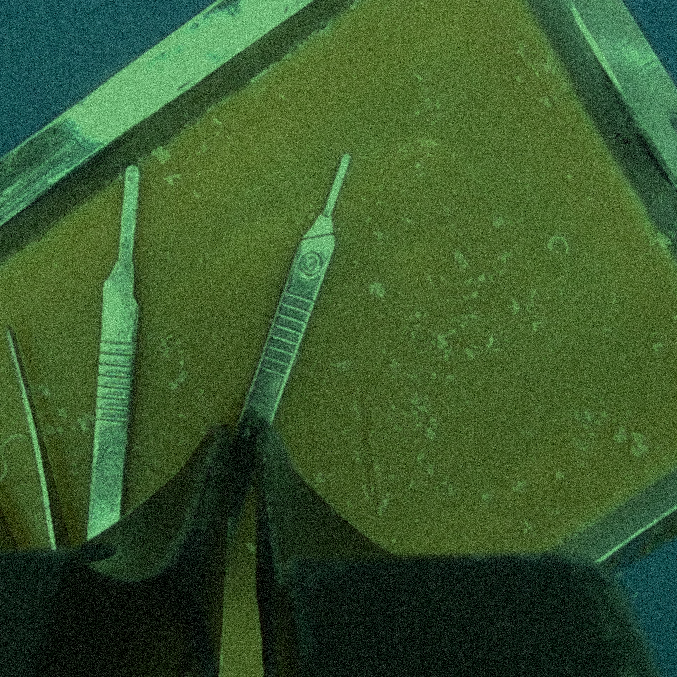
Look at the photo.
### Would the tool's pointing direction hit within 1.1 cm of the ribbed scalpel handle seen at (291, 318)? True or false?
False

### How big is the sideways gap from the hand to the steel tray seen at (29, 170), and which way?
Left by 5.2 cm

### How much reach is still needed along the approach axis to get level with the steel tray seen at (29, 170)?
3.9 cm

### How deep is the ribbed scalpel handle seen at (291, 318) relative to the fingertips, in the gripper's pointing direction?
2.4 cm

